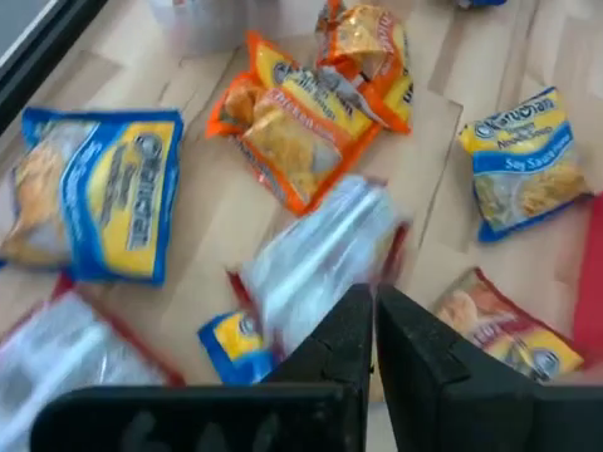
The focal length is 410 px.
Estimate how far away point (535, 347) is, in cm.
30.7
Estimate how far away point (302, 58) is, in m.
0.403
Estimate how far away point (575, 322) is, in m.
0.364
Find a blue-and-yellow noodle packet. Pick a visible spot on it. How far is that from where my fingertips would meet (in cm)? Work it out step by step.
Where the fingertips would meet: pixel (374, 301), depth ≈ 11.0 cm
Blue-and-yellow noodle packet: pixel (529, 182), depth ≈ 37.2 cm
Forward = object depth - fingertip depth = 37.2 - 11.0 = 26.2 cm
Right of the fingertips ≈ 16.7 cm
Down from the fingertips ≈ -6.3 cm
Straight-line distance = sqrt(forward^2 + right^2 + down^2) = sqrt(26.2^2 + 16.7^2 + (-6.3)^2) = 31.7 cm
